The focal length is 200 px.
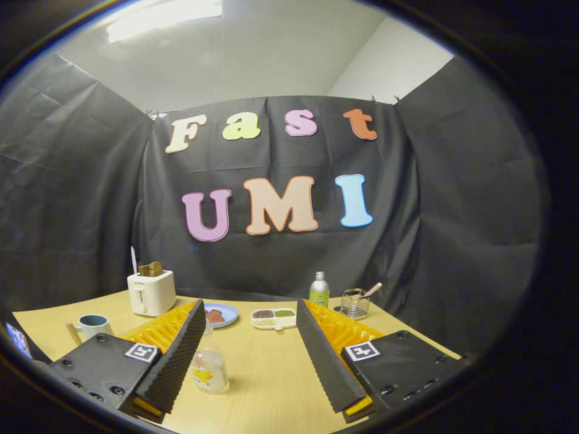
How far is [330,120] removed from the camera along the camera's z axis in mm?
1102

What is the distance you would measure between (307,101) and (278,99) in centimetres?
20.9

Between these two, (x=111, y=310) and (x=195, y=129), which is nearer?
(x=111, y=310)

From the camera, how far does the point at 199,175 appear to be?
1083mm

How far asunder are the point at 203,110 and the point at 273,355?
1.724 meters

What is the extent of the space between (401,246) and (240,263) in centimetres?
80.9

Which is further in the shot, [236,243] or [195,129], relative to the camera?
[195,129]

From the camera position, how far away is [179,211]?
104.3 centimetres

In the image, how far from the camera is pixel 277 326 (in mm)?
509

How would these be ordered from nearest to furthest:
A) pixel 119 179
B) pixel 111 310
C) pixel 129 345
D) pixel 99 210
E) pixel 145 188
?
pixel 129 345, pixel 111 310, pixel 99 210, pixel 119 179, pixel 145 188

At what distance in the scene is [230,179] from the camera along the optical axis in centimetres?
105.7

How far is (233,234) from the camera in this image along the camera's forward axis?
989 mm

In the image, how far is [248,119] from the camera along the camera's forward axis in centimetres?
115.3

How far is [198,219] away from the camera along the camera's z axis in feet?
3.350

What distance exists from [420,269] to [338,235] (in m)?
0.478

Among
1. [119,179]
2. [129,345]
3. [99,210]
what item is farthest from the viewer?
[119,179]

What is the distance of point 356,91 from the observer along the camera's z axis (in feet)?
4.248

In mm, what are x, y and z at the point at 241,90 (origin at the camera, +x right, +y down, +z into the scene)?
(-377, -1354, 1434)

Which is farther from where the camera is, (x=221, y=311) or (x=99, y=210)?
(x=99, y=210)

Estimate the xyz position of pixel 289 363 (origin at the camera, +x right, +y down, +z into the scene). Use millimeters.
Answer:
(20, 379, 329)

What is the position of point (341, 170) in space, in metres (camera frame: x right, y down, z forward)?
(0.286, -0.286, 1.028)

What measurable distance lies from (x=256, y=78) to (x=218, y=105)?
62.7 cm

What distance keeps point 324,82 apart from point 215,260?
205.3cm
